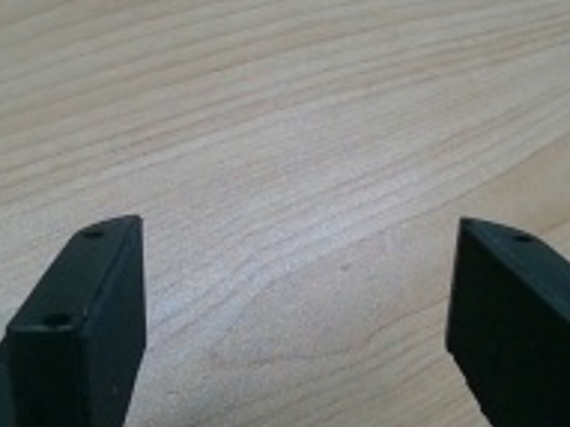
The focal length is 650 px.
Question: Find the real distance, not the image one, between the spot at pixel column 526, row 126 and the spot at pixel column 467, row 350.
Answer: 125 millimetres

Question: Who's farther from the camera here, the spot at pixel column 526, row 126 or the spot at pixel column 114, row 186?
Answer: The spot at pixel column 526, row 126

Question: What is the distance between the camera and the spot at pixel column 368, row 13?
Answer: 220 millimetres

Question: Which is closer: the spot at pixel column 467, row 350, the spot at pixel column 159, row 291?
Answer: The spot at pixel column 467, row 350

